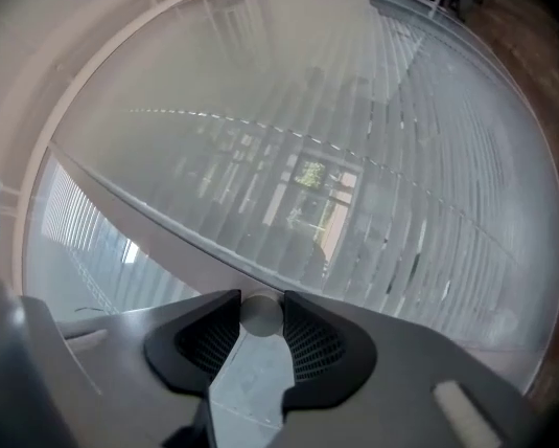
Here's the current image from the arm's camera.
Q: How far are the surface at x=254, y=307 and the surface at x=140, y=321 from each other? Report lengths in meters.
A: about 0.071 meters
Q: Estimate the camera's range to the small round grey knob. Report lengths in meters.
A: about 0.102 meters
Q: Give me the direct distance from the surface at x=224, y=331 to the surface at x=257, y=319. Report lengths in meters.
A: about 0.028 meters
